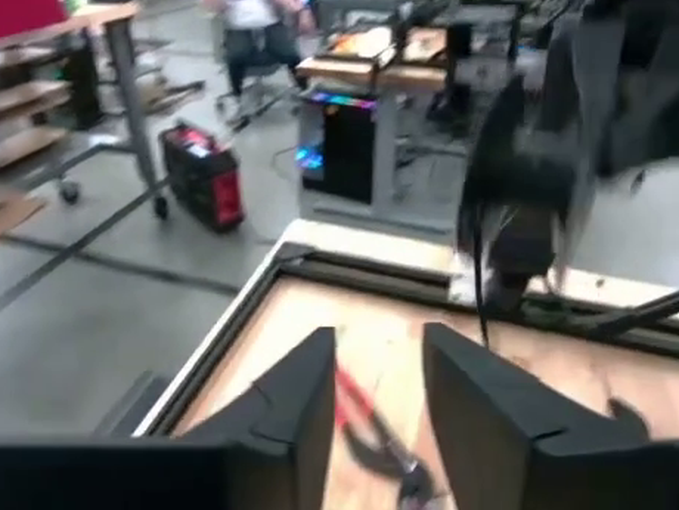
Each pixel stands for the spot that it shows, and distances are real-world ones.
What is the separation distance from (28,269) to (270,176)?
1.347m

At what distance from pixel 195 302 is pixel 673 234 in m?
2.347

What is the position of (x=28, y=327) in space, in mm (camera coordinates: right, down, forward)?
(-1187, 277, 1805)

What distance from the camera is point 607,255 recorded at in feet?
7.502

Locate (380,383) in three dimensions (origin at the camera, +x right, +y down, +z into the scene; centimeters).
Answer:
(5.4, 16.9, 62.8)

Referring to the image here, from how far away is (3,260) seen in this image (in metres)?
2.155

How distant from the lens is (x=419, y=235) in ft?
7.591

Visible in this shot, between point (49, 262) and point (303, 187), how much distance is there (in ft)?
4.340

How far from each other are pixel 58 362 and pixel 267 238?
1020 millimetres

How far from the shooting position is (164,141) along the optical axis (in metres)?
2.358

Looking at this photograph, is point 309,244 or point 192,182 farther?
point 192,182

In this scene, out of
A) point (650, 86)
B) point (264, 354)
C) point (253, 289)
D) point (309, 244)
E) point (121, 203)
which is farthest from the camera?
point (121, 203)

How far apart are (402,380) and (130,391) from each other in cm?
124.6

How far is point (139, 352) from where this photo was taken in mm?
1706

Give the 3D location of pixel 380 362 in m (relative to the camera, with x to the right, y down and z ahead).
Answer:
(0.056, 0.149, 0.658)

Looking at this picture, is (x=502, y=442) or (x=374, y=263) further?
(x=374, y=263)

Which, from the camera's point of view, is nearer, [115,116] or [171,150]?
[171,150]

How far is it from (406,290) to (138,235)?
1.912 m

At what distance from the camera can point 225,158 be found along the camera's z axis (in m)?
2.172

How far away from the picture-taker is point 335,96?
2.321 metres

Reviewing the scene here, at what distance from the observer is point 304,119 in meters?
2.486

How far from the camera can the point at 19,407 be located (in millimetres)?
1505

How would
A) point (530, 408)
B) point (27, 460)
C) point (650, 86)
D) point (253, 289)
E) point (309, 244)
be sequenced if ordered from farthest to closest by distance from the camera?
1. point (309, 244)
2. point (253, 289)
3. point (650, 86)
4. point (530, 408)
5. point (27, 460)
